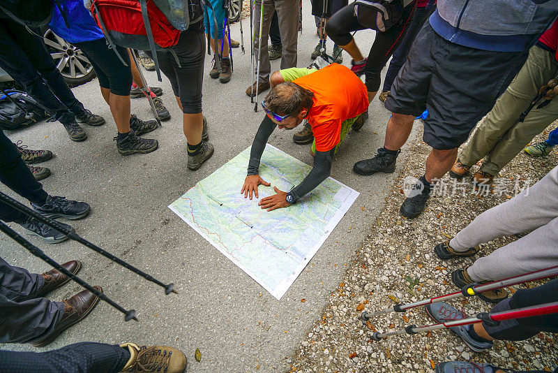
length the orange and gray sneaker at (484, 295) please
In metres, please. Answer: I'd guess 0.25 meters.
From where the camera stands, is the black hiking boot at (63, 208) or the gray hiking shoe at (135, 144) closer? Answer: Should be the black hiking boot.
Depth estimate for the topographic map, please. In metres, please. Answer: Somewhere near 1.53 meters.
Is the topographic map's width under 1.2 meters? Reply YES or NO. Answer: YES.
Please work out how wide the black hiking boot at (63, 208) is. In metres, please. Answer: 0.10 meters wide.
